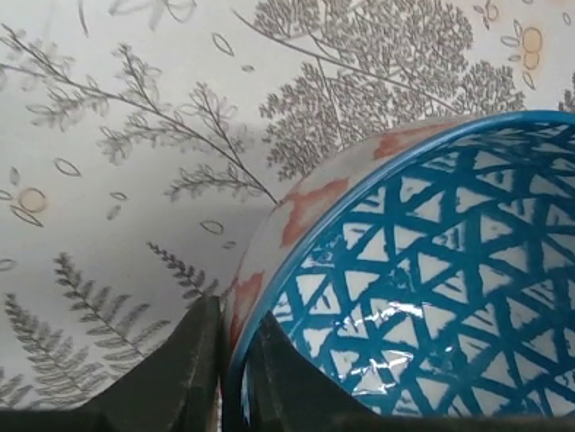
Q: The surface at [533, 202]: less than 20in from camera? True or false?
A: true
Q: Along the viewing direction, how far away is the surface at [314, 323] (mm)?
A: Estimated at 172mm.
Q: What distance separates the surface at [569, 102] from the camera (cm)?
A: About 26.1cm from the camera.
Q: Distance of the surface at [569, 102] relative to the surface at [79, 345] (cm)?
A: My estimate is 22.6cm.
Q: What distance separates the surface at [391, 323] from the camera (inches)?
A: Roughly 7.2in from the viewpoint.
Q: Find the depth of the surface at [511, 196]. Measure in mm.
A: Estimated at 161mm.
